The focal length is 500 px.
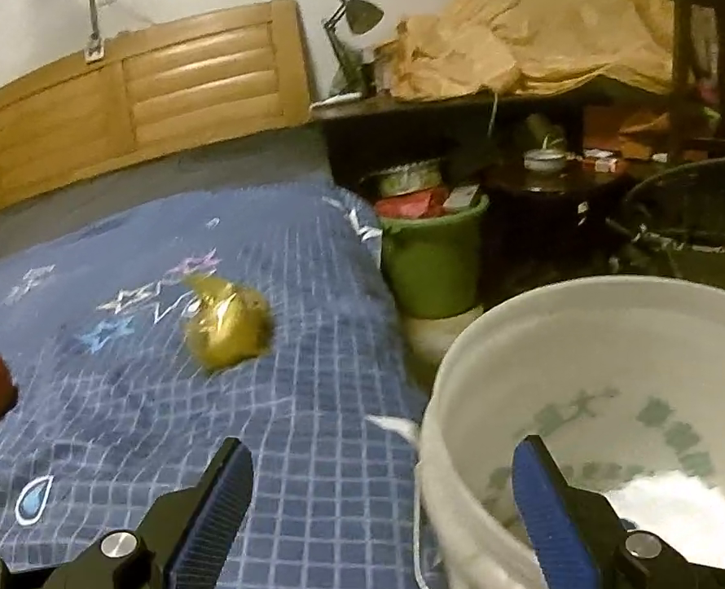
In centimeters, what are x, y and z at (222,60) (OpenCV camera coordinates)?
(-54.0, -89.9, 172.3)

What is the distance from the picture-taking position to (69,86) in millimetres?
1662

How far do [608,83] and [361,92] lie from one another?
96.2 cm

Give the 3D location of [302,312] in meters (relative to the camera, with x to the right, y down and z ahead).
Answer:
(-0.047, 0.014, 0.392)

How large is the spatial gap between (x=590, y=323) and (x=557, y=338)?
0.086ft

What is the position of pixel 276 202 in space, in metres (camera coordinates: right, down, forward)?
(-0.137, -0.146, 0.779)

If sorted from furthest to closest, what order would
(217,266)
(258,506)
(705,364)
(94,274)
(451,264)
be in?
(451,264)
(94,274)
(217,266)
(705,364)
(258,506)

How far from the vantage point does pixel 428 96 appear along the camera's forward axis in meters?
1.38

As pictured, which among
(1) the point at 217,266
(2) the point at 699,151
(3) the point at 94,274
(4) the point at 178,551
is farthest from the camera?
(2) the point at 699,151

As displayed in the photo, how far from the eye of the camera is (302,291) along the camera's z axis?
1.424 ft

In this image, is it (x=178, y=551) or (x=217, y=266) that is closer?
(x=178, y=551)

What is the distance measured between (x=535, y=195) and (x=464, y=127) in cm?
45.5

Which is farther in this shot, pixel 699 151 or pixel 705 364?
pixel 699 151

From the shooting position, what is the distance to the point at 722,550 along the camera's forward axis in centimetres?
26.0

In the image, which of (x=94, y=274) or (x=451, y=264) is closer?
(x=94, y=274)

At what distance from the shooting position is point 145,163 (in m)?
1.73

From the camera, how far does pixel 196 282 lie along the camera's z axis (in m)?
0.39

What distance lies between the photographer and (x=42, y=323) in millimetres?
501

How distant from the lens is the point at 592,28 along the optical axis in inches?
45.29

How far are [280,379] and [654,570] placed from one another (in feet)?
0.86

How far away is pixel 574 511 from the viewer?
0.08m

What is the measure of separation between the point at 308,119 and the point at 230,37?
460mm

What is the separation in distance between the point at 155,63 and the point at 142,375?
1.79 m
